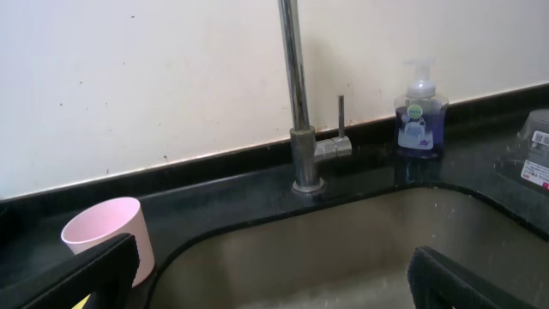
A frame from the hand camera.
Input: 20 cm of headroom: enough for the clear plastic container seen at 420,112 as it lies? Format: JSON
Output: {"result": true}
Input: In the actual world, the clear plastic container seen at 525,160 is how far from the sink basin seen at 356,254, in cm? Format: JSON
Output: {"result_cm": 27}
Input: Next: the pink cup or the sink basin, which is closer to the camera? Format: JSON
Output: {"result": "pink cup"}
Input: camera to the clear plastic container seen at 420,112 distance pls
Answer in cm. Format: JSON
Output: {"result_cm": 49}
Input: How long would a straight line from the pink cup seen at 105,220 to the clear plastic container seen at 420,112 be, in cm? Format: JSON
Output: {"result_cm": 50}
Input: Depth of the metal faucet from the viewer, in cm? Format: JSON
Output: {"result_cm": 42}
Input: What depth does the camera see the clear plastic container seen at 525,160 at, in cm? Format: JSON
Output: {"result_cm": 39}
